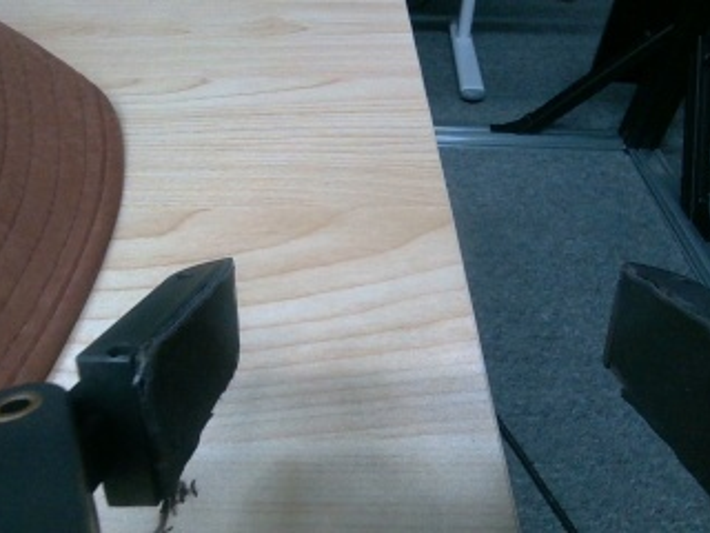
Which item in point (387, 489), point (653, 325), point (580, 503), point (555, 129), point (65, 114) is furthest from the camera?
point (555, 129)

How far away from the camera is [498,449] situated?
4.76 inches

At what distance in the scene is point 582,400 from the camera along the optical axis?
0.78 meters

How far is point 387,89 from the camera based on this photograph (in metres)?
0.24

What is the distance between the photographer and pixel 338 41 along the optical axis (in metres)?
0.28

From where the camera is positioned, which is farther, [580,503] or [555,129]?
[555,129]

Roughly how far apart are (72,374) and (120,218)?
2.47 inches

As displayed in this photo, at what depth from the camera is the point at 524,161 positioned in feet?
3.91

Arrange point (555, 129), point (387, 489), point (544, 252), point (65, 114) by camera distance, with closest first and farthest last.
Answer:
point (387, 489) → point (65, 114) → point (544, 252) → point (555, 129)

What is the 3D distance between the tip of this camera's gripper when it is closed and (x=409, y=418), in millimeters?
37

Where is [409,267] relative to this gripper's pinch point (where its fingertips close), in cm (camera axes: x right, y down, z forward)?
(0.5, -0.6, 5.0)

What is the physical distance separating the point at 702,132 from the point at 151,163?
3.855 ft

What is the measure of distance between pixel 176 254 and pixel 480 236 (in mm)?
922

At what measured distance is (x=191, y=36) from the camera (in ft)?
0.91

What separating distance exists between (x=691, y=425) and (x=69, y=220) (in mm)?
177

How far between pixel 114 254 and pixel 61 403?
0.378 feet

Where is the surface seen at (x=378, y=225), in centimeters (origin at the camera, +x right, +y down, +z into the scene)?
(0.9, -1.5, 17.5)

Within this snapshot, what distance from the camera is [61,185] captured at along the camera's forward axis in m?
0.17

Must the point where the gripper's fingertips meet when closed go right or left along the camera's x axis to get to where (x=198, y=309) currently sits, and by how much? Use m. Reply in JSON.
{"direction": "left", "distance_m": 0.039}

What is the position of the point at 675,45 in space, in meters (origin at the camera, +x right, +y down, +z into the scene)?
(0.701, -0.483, 1.018)

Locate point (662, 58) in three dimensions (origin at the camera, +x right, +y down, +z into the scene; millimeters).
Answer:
(698, -472, 1060)

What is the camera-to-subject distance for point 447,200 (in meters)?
0.18

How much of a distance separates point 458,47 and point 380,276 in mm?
1568

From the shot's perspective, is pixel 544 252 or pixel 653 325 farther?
pixel 544 252

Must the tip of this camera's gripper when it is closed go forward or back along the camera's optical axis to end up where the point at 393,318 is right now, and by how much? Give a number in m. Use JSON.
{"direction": "forward", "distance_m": 0.036}

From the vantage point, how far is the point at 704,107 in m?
0.99

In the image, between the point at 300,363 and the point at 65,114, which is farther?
the point at 65,114
